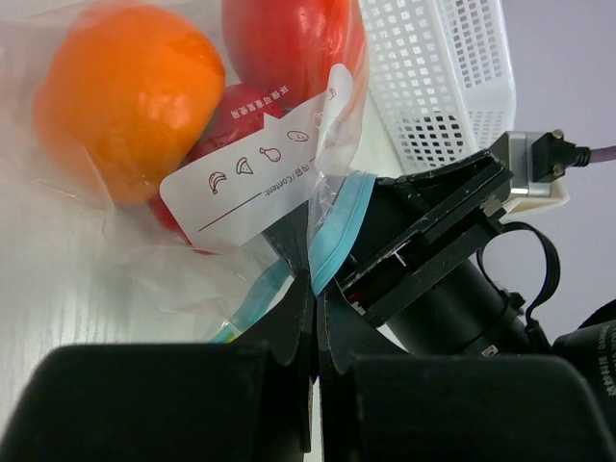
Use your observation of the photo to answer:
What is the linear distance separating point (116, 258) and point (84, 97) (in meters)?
0.084

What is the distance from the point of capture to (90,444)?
0.097 ft

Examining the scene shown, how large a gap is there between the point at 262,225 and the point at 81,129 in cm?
8.3

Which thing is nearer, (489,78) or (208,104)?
(208,104)

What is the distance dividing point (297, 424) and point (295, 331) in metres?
0.024

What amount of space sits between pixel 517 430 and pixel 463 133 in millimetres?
380

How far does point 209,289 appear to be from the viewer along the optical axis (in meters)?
0.238

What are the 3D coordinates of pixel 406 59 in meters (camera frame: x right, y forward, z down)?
(0.088, 0.350, -0.161)

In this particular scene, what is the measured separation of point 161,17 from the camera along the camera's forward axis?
16.2 cm

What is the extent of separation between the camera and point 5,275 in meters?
0.159

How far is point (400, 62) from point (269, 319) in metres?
0.333

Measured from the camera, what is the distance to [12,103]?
16.2cm

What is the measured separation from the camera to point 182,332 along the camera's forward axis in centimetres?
22.5

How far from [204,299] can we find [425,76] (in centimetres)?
27.9

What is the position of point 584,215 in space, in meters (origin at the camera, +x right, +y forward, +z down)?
(0.416, 0.568, -0.025)

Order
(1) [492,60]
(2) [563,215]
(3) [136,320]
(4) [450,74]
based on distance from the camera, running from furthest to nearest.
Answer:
(2) [563,215] > (1) [492,60] > (4) [450,74] > (3) [136,320]

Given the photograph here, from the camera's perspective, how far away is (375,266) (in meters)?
0.154

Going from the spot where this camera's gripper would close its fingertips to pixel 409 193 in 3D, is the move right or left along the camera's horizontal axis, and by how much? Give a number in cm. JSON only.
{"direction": "right", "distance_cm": 4.1}

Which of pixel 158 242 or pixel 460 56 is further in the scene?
pixel 460 56

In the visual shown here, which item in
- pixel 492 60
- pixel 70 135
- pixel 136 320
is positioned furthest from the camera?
pixel 492 60

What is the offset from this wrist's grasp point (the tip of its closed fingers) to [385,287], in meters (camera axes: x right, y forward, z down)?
(0.030, 0.009, 0.004)

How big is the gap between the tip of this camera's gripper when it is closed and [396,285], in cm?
3.4

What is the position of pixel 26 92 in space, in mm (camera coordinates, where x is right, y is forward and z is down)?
(-128, 167, -62)

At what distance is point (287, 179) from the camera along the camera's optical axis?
0.161 m

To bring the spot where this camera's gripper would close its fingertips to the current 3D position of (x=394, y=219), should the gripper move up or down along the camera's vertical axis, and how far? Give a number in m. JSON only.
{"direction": "up", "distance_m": 0.024}

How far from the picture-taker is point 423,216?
15.6 cm

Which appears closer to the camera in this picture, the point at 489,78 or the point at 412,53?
the point at 412,53
